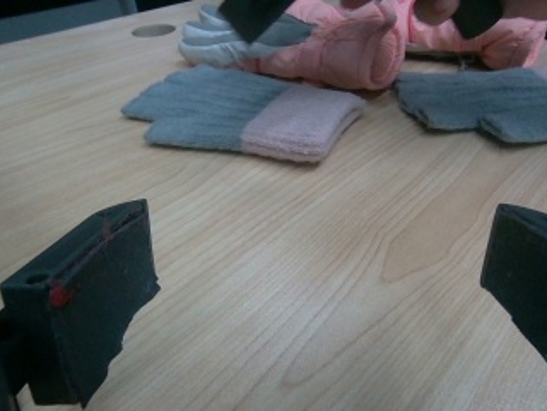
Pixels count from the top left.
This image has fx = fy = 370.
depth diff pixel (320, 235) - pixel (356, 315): 0.033 metres
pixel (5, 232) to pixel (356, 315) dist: 0.170 metres
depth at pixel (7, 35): 1.219 metres
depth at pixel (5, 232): 0.182 metres
